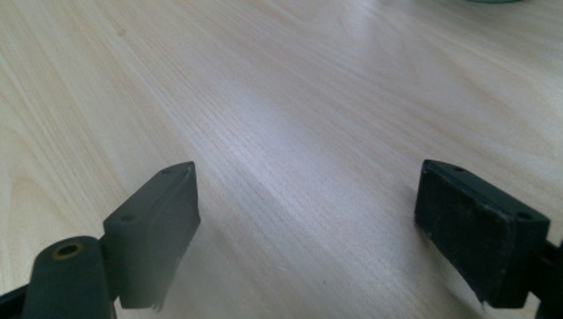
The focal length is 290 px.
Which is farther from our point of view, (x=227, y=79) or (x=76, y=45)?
(x=76, y=45)

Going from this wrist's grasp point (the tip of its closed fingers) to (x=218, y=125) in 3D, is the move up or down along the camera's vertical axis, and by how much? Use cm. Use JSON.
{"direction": "up", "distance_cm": 2.4}

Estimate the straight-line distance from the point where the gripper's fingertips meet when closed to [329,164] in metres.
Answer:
0.014

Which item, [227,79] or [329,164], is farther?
[227,79]

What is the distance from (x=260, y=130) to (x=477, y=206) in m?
0.086

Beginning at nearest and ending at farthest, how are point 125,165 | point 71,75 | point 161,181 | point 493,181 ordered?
1. point 161,181
2. point 493,181
3. point 125,165
4. point 71,75

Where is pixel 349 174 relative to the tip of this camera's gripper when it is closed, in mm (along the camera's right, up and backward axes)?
(18, 2, -2)

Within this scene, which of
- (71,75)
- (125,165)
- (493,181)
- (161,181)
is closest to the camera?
(161,181)

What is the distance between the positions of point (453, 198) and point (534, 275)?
2.2 centimetres

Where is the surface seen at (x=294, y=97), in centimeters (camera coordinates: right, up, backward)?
(0.6, 2.9, -13.5)

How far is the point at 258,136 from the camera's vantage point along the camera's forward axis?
0.418 feet

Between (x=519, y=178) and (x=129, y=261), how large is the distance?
13.0cm

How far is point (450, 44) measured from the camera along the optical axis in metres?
0.140

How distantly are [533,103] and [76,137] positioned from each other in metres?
0.206

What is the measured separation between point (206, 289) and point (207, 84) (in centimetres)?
9.5

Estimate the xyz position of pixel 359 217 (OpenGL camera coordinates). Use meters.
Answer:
(0.029, -0.021, -0.106)

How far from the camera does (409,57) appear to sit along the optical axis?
5.47 inches

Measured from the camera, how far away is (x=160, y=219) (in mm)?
69

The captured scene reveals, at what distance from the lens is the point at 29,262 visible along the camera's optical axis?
0.112m

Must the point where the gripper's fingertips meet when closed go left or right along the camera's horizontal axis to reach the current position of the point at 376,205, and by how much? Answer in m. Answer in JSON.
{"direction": "right", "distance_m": 0.027}

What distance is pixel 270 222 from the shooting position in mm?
109

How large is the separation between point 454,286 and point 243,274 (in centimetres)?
7.0

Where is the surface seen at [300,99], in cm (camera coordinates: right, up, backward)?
(1.0, 2.8, -13.4)

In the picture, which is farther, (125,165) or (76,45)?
(76,45)

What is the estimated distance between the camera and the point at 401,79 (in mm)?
133

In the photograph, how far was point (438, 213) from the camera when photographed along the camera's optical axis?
0.079 metres

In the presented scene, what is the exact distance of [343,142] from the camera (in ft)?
0.397
